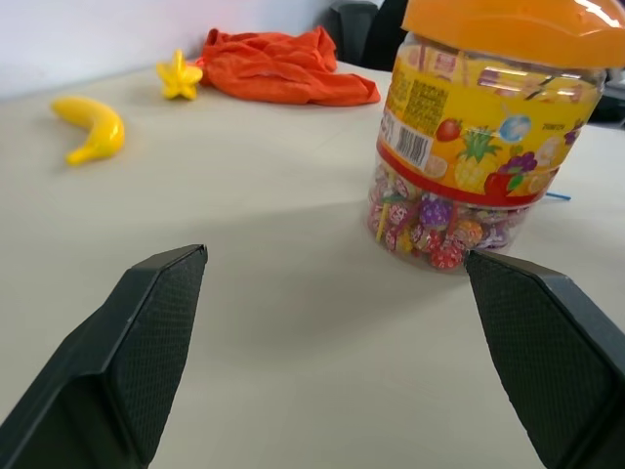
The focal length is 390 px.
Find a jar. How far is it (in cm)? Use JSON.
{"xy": [495, 90], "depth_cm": 21.8}
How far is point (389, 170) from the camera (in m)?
0.29
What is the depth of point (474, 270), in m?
0.10
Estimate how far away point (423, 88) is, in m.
0.24
